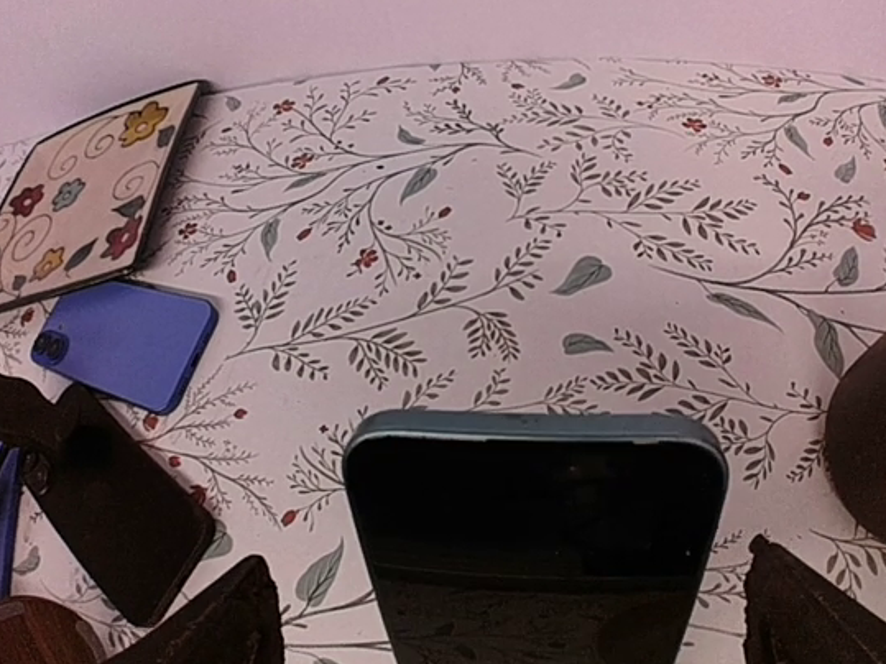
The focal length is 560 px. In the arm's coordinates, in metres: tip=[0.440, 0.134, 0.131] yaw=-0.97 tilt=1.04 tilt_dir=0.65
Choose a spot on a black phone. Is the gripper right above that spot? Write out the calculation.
Black phone: at (538, 544)
Spot straight below the gripper: (517, 594)
Gap right in the picture ≈ 0.005 m
Gap up in the picture ≈ 0.009 m
Picture right, in the arm's axes = (cos(yaw), sin(yaw)) = (cos(-0.97), sin(-0.97)) = (0.565, -0.825)
Picture up, in the arm's axes = (-sin(yaw), cos(yaw)) = (0.825, 0.565)
Move = gap right × picture right + gap up × picture up = 0.005 × (0.565, -0.825) + 0.009 × (0.825, 0.565) = (0.010, 0.001) m
Goal = tip + move = (0.440, 0.134) + (0.010, 0.001) = (0.450, 0.135) m
Distance to move = √(0.010² + 0.001²) = 0.010 m
Lined up (within 0.02 m)? 0.010 < 0.02, so yes
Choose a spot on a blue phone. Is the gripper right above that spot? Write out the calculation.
Blue phone: at (125, 339)
Spot straight below the gripper: (517, 594)
Gap right in the picture ≈ -0.232 m
Gap up in the picture ≈ 0.131 m
Picture right, in the arm's axes = (cos(yaw), sin(yaw)) = (cos(-0.97), sin(-0.97)) = (0.565, -0.825)
Picture up, in the arm's axes = (-sin(yaw), cos(yaw)) = (0.825, 0.565)
Move = gap right × picture right + gap up × picture up = -0.232 × (0.565, -0.825) + 0.131 × (0.825, 0.565) = (-0.023, 0.265) m
Goal = tip + move = (0.440, 0.134) + (-0.023, 0.265) = (0.417, 0.399) m
Distance to move = √((-0.023)² + 0.265²) = 0.266 m
Lined up (within 0.02 m)? 0.266 ≥ 0.02, so no
